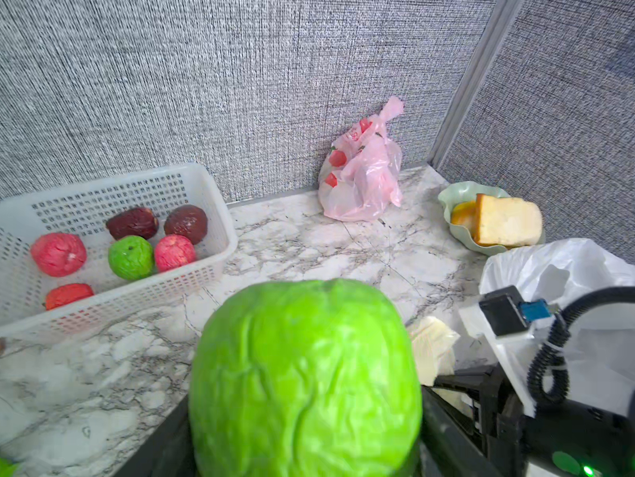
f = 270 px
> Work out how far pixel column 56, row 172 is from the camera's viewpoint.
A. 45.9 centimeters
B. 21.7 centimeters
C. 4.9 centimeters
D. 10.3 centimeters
A
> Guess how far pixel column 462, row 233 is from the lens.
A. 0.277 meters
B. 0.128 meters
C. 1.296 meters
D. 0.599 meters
D
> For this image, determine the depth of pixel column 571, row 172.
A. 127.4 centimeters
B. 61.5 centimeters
B
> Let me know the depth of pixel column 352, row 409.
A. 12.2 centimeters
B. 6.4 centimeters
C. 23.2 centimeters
B
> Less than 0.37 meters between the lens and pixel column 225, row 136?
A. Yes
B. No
B
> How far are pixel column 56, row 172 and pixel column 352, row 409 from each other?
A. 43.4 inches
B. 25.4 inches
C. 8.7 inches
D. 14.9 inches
B
